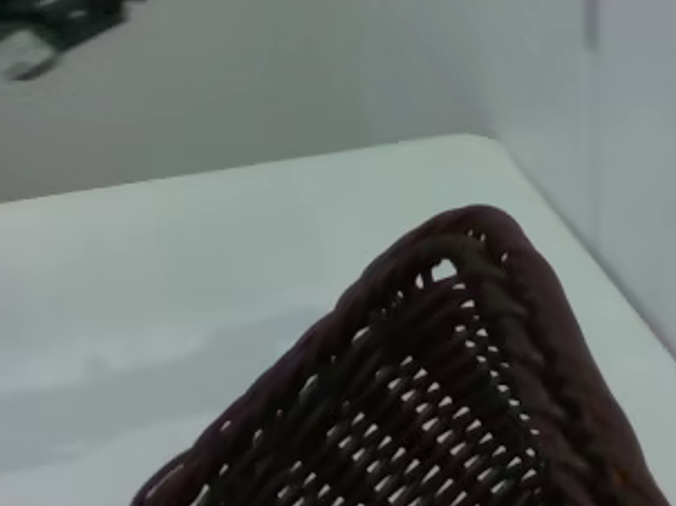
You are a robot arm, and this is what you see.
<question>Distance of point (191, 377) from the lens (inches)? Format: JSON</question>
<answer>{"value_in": 29.3}</answer>
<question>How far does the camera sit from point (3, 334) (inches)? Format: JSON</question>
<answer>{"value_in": 31.4}</answer>
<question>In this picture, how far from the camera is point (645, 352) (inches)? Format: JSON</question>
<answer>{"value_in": 28.2}</answer>
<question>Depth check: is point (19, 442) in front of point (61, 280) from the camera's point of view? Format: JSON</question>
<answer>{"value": true}</answer>
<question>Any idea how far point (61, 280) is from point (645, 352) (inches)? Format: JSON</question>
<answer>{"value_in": 14.1}</answer>
